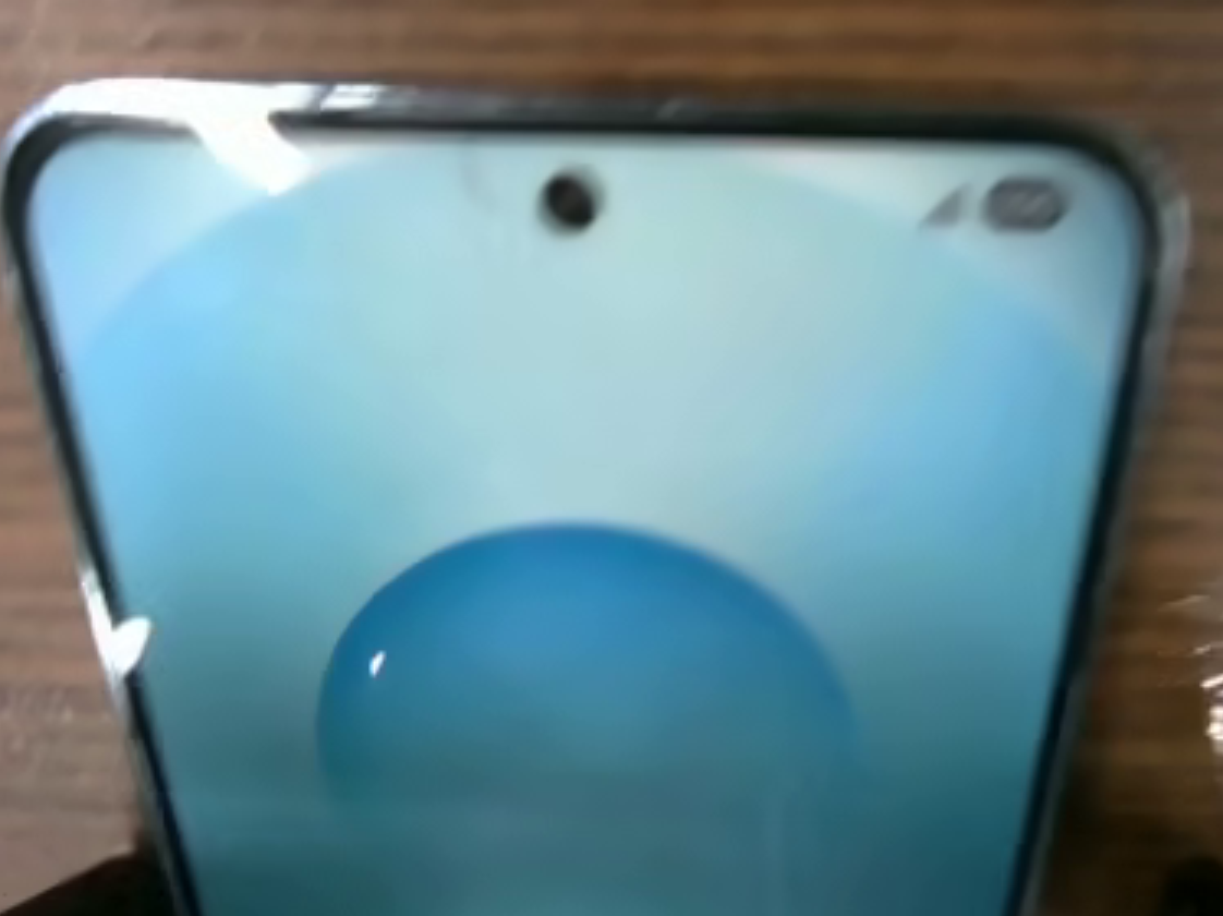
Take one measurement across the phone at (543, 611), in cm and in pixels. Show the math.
Real size ≈ 7.1 cm
Edge pixels: (90, 601), (1087, 624)
Apparent size = √((1087 − 90)² + (624 − 601)²) = 997 px
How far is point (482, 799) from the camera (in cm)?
8.1
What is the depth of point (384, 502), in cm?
7.0
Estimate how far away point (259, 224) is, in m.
0.063
